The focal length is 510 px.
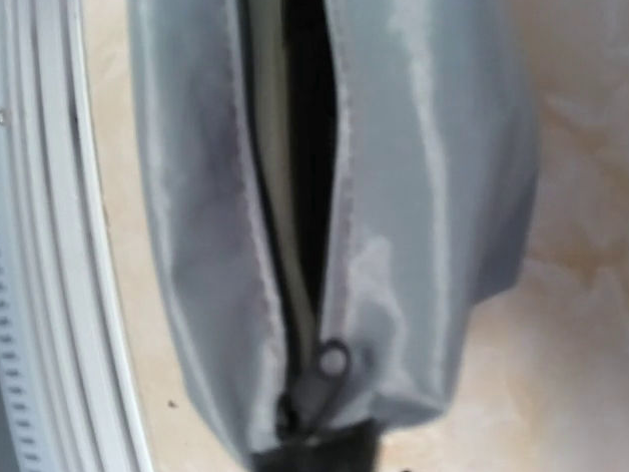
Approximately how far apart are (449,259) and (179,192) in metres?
0.06

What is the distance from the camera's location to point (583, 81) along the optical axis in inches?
5.69

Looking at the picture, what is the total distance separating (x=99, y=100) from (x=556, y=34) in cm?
20.9

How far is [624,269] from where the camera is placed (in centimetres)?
14.2

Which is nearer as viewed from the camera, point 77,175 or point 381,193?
point 381,193

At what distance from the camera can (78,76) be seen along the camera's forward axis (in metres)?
0.25

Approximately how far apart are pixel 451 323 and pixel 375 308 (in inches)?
0.54

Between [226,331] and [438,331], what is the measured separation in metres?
0.04

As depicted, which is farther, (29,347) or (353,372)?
(29,347)

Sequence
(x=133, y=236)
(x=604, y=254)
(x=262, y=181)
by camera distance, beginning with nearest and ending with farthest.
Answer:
(x=262, y=181)
(x=604, y=254)
(x=133, y=236)

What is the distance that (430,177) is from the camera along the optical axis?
0.08 metres

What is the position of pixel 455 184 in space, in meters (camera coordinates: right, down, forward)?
(0.023, -0.008, 0.082)

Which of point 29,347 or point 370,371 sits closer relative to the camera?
point 370,371

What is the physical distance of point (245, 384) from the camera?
3.80 inches

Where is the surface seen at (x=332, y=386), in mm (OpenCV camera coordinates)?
(3, 27, 89)

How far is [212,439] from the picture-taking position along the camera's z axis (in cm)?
21.6

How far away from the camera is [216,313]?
0.10 meters

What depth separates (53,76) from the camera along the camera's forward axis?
10.25 inches

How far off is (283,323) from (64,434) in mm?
234

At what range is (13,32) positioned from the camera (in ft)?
0.92

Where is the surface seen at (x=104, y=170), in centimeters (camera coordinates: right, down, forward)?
(-10.4, -3.2, 24.2)

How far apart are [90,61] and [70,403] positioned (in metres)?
0.19

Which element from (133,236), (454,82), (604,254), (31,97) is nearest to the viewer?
(454,82)
